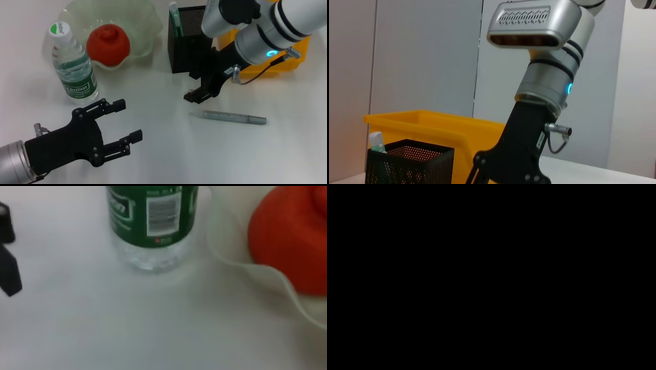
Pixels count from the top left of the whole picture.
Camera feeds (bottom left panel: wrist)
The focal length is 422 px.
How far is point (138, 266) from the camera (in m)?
0.301
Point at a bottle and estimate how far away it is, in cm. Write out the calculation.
Location: (152, 206)
Endpoints: (110, 214), (194, 214)
Size in the image = 194 − 110 = 84 px
Physical size ≈ 5.4 cm
Depth = focal length × physical size ÷ size in the image = 422 × 5.4 ÷ 84 = 27.1 cm
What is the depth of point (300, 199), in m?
0.264
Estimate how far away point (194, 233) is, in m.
0.327
